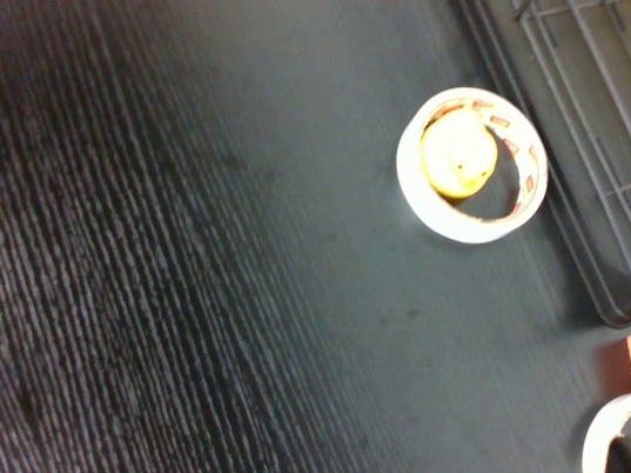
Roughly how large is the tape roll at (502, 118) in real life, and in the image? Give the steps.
True span ≈ 9.1 cm
Opposite edges: (417, 112), (525, 221)
Apparent span = sqrt((525 - 417)^2 + (221 - 112)^2) = 153 px
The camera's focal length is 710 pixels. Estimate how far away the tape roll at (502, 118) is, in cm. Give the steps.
Distance = focal length * true span / apparent span = 710 * 9.1 / 153 = 42.2 cm
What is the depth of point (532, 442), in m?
0.414
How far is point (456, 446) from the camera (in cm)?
39.8
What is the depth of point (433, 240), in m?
0.424
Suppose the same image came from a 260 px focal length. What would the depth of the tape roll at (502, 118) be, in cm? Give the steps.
Distance = focal length * true span / apparent span = 260 * 9.1 / 153 = 15.5 cm
